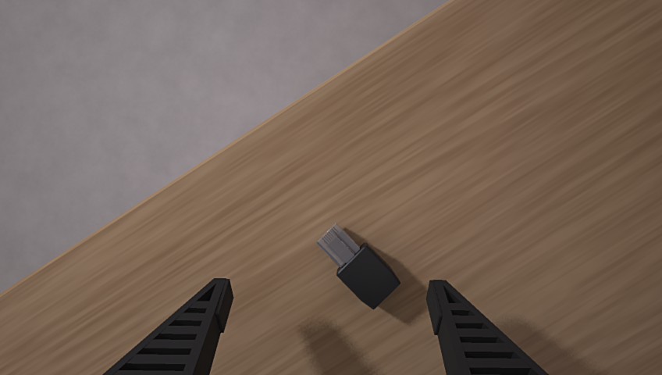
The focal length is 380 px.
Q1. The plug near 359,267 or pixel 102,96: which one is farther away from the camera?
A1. Pixel 102,96

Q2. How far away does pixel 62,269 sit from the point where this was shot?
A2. 17.8 cm

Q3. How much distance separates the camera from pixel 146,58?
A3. 85.6 cm

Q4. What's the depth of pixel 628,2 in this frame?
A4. 16.6 cm

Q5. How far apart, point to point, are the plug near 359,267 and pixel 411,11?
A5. 80.0 cm

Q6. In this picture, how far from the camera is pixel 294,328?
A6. 17.1 cm

